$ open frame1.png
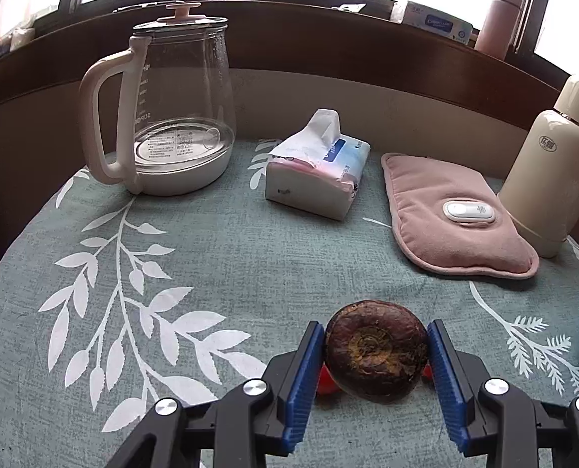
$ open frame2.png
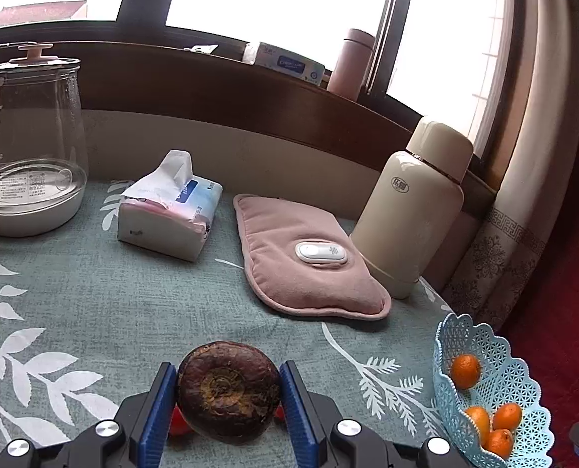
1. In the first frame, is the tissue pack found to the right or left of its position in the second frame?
right
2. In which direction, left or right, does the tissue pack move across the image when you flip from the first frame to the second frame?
left
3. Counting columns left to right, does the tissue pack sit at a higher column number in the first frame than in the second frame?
yes
